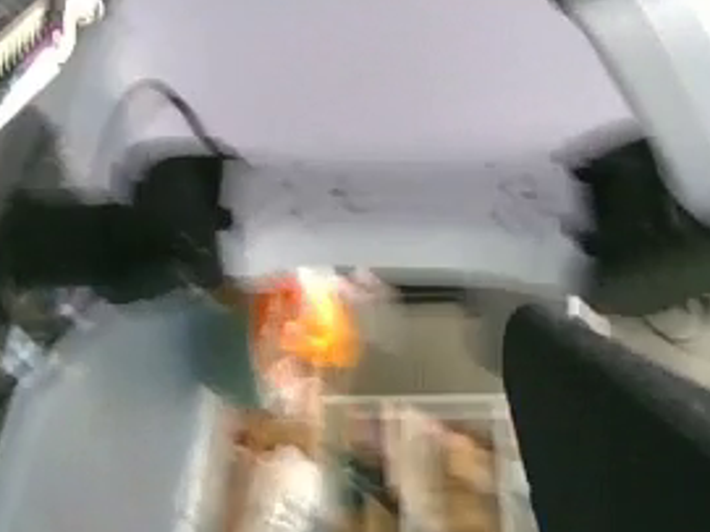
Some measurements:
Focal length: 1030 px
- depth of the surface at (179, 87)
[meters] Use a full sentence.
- Along the camera's viewing axis, the surface at (179, 87) is 0.941 m out.
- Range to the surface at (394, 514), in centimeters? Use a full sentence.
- The surface at (394, 514) appears at a camera distance of 397.0 cm.
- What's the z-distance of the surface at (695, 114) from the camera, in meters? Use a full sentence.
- The distance between the lens and the surface at (695, 114) is 0.489 m.
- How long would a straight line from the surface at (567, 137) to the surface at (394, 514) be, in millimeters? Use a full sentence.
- The direct distance between the surface at (567, 137) and the surface at (394, 514) works out to 3188 mm.
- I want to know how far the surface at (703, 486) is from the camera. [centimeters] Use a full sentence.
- From the lens, the surface at (703, 486) is about 9.5 cm away.
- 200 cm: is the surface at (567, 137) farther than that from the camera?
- no
